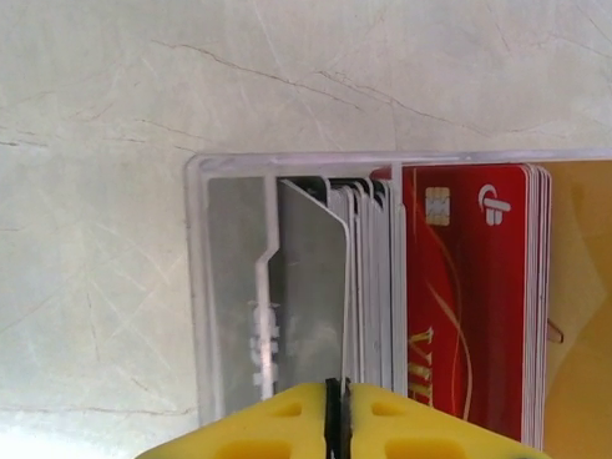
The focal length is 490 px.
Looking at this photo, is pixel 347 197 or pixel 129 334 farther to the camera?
pixel 129 334

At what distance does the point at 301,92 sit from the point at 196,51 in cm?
3.7

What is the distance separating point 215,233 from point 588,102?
0.169 metres

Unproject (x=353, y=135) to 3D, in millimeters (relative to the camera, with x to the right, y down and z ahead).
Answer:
(17, -34, 177)

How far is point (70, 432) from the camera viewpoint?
0.526ft

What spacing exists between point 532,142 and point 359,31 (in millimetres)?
87

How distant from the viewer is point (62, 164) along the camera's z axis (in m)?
0.152

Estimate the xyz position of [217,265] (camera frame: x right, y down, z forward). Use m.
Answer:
(-0.028, 0.011, 0.160)

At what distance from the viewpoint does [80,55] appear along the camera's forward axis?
0.150 metres

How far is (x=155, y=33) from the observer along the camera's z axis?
15.5 centimetres

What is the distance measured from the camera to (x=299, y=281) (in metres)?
0.129

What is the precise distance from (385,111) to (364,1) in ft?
0.129

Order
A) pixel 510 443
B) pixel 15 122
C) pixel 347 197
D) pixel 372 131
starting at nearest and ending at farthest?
pixel 510 443, pixel 347 197, pixel 15 122, pixel 372 131

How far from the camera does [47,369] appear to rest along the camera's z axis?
0.514 ft

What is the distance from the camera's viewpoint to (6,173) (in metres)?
0.148

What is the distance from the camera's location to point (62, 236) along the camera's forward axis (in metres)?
0.154

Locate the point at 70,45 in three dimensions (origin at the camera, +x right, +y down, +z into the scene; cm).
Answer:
(-7.0, -5.5, 14.9)

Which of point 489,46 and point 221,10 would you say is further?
point 489,46

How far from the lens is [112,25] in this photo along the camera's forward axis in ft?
0.497

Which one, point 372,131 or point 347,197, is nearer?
point 347,197

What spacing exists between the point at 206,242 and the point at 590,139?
17.0cm

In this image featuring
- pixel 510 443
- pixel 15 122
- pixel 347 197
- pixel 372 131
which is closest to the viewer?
pixel 510 443

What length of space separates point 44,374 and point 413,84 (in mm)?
160
